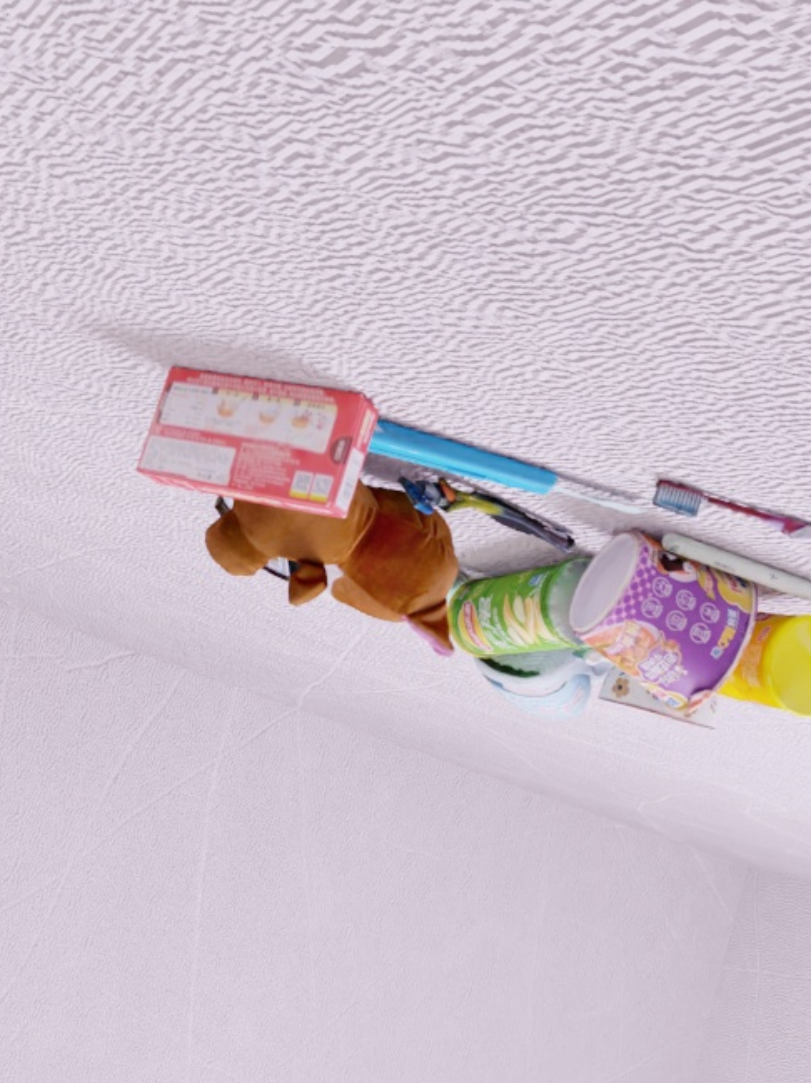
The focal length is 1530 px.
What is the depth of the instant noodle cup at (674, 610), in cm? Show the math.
Opposite edges: (579, 578), (739, 658)
Actual span parallel to the image plane ≈ 12.5 cm
Span in the image = √((739 - 579)² + (658 - 578)²) = 179 px
Distance from the camera = focal length · actual span / span in the image = 1530 · 12.5 / 179 = 106.8 cm
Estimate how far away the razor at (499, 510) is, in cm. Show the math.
Opposite edges: (401, 486), (572, 534)
Actual span parallel to the image plane ≈ 12.6 cm
Span in the image = √((572 - 401)² + (534 - 486)²) = 178 px
Distance from the camera = focal length · actual span / span in the image = 1530 · 12.6 / 178 = 108.3 cm
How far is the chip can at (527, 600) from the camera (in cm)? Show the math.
Opposite edges: (448, 604), (574, 592)
Actual span parallel to the image plane ≈ 10.5 cm
Span in the image = √((574 - 448)² + (604 - 592)²) = 127 px
Distance from the camera = focal length · actual span / span in the image = 1530 · 10.5 / 127 = 126.5 cm
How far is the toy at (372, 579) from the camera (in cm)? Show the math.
Opposite edges: (222, 510), (453, 584)
Actual span parallel to the image plane ≈ 17.2 cm
Span in the image = √((453 - 222)² + (584 - 510)²) = 243 px
Distance from the camera = focal length · actual span / span in the image = 1530 · 17.2 / 243 = 108.3 cm
